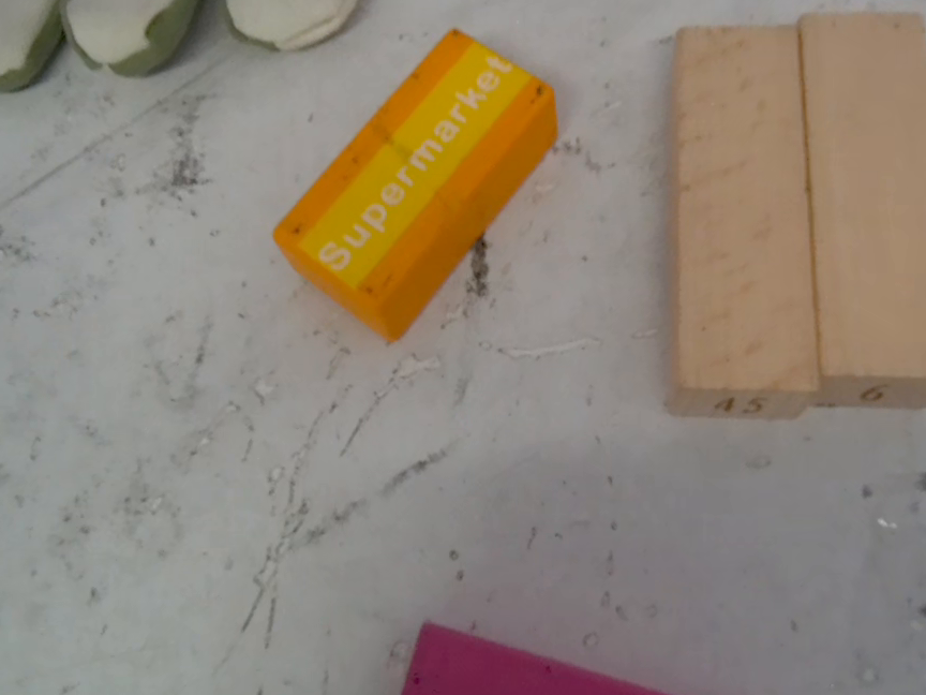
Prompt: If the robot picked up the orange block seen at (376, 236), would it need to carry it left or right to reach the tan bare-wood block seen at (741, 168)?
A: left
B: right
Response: B

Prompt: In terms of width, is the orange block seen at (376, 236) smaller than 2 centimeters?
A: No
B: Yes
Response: A

